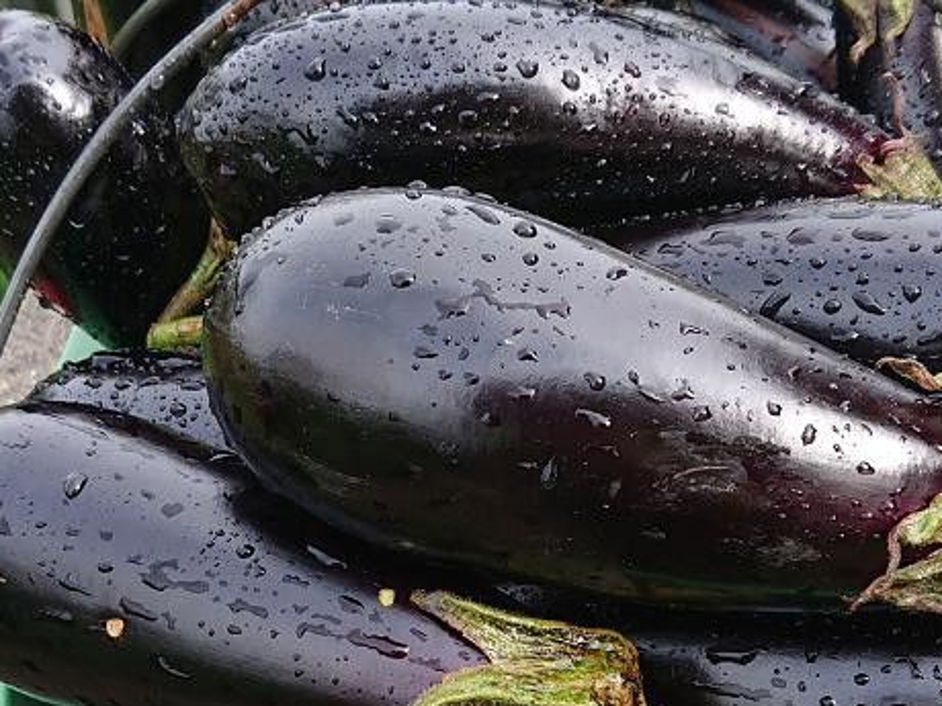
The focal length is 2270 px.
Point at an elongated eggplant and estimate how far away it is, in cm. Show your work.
Pixel: (519, 111)
Edges: (187, 105), (930, 172)
Size in the image = sqrt((930 - 187)^2 + (172 - 105)^2) = 746 px
Physical size ≈ 18.2 cm
Depth = focal length * physical size / size in the image = 2270 * 18.2 / 746 = 55.4 cm
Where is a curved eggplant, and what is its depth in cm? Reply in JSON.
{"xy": [562, 412], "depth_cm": 47.0}
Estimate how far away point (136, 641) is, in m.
0.499
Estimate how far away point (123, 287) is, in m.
0.656
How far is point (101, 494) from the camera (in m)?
0.506
